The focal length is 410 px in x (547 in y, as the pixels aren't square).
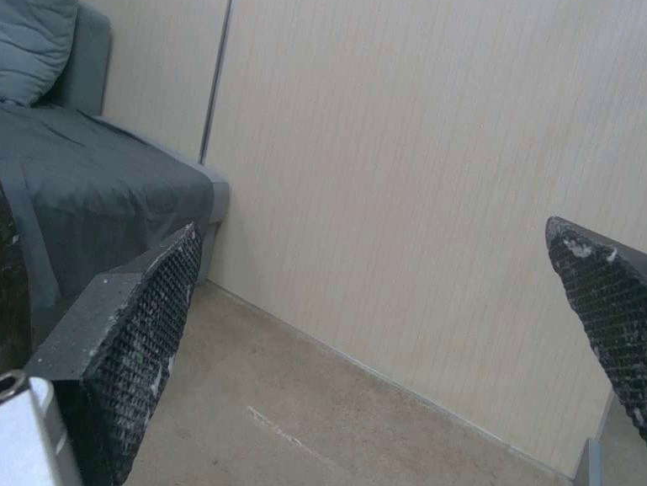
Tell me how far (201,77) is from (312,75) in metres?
0.404

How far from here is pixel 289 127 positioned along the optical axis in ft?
4.299

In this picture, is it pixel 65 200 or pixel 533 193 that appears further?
pixel 533 193

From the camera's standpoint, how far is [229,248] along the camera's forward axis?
1443 millimetres

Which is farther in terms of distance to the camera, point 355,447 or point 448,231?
point 448,231

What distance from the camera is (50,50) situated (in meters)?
1.304

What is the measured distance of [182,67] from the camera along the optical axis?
1.414 meters

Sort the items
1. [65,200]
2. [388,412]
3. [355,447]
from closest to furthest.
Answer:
[65,200] < [355,447] < [388,412]

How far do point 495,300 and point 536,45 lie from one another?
0.526 m

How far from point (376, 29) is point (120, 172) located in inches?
29.36

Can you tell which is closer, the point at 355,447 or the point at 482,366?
the point at 355,447

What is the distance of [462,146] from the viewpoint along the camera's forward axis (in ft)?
3.716

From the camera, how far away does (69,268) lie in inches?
32.87

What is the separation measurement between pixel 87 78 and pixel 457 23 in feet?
4.049

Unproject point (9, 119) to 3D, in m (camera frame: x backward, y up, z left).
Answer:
(-1.046, 0.234, 0.788)

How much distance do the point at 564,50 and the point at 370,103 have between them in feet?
1.703

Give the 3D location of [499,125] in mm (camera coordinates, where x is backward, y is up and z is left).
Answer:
(-1094, 240, -479)

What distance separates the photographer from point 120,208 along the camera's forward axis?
3.063 ft

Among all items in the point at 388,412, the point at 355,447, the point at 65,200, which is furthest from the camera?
the point at 388,412

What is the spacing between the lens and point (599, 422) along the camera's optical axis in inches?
43.53

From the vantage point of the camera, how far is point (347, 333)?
4.379 ft

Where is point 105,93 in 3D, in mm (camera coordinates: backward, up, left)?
(-1533, 415, 807)

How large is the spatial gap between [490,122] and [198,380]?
35.77 inches
